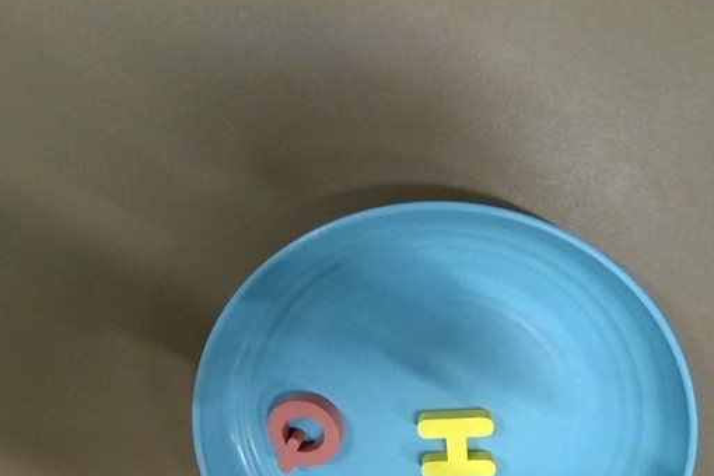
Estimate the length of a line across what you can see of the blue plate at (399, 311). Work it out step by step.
Actual size ≈ 19.2 cm
Edges: (193, 417), (695, 417)
Size in pixels = 695 - 193 = 502 px
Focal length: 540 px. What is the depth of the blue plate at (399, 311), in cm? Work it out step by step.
Distance from the camera = focal length * actual size / size in pixels = 540 * 19.2 / 502 = 20.7 cm
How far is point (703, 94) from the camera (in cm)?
19.2
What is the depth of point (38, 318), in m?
0.24
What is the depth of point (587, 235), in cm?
20.9
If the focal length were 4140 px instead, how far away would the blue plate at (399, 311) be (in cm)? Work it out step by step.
Distance from the camera = focal length * actual size / size in pixels = 4140 * 19.2 / 502 = 158.3 cm
